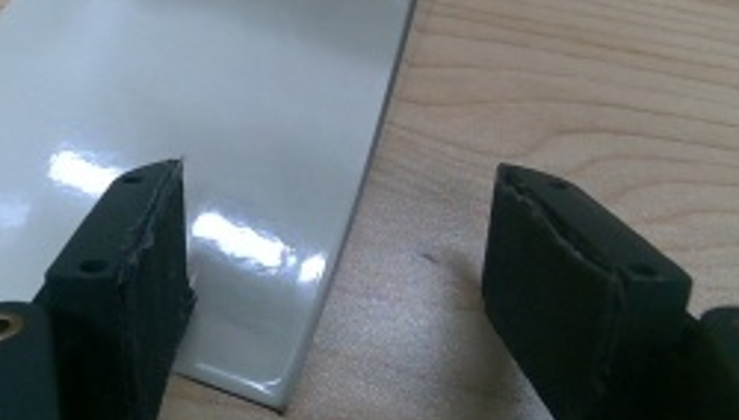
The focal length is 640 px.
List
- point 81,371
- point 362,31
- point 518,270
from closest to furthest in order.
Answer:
point 81,371 < point 518,270 < point 362,31

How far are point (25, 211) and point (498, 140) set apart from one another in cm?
9.0

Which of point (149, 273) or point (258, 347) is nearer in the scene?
point (149, 273)

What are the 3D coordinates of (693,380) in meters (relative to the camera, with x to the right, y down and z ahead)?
(0.031, 0.017, 0.067)

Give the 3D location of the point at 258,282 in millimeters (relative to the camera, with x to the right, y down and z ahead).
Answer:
(-19, 12, 108)

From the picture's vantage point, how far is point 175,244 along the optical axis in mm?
85

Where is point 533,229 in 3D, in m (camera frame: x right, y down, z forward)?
(0.020, 0.002, 0.084)

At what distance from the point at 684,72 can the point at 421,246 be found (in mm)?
72

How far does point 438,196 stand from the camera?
0.121 m

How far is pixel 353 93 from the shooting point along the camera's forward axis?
0.425 ft

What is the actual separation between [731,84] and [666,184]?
3.2 cm

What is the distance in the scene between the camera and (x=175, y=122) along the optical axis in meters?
0.121

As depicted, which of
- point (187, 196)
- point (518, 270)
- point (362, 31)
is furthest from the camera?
point (362, 31)

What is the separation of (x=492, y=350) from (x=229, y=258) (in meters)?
0.046

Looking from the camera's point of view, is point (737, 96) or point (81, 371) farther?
point (737, 96)

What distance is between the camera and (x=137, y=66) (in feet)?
0.415

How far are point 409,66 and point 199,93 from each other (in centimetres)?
4.4

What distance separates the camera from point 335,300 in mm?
109

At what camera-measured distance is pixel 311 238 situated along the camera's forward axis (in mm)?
113

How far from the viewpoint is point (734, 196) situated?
130 mm

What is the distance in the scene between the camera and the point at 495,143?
0.423 ft

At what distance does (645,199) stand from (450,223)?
38mm

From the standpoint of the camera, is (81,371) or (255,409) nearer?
(81,371)
